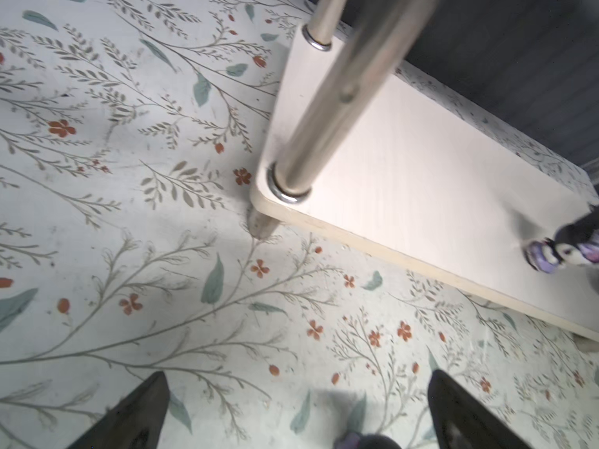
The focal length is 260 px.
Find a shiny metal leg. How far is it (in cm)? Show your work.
Position in the image: (262, 224)
Edge pixels: (247, 219), (273, 232)
Apparent span = √((273 − 247)² + (232 − 219)²) = 29 px
True span ≈ 2.2 cm
Depth = focal length × true span / apparent span = 260 × 2.2 / 29 = 19.7 cm
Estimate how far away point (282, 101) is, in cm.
19.3
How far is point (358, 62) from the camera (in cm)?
9.3
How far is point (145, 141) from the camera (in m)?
0.206
